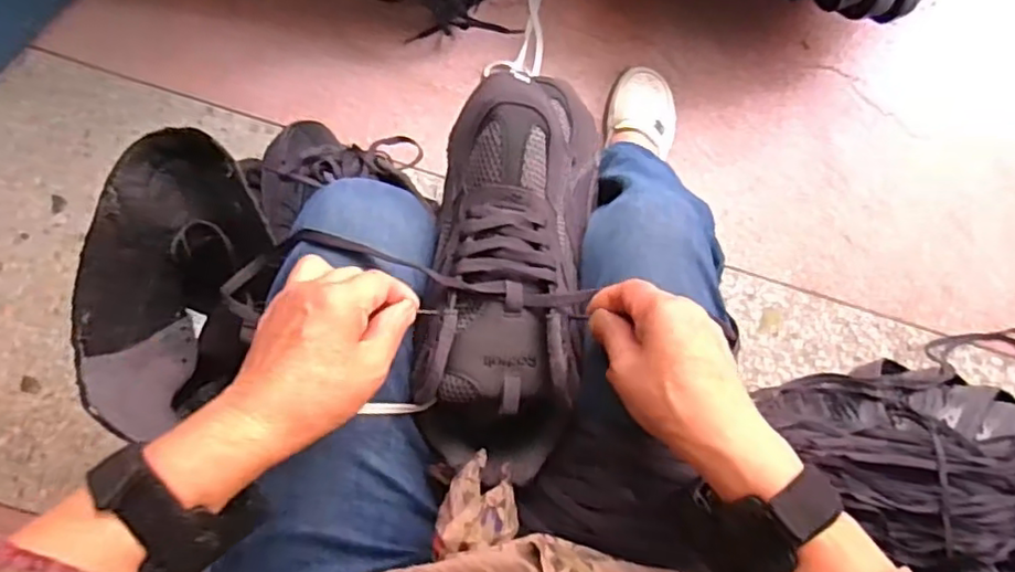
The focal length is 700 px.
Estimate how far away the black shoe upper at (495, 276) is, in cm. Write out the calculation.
Edge pixels: (559, 81), (492, 475)
Physical size ≈ 26.7 cm
Size in the image = √((559 − 492)² + (475 − 81)²) = 400 px
Depth = focal length × physical size / size in the image = 700 × 26.7 / 400 = 46.7 cm
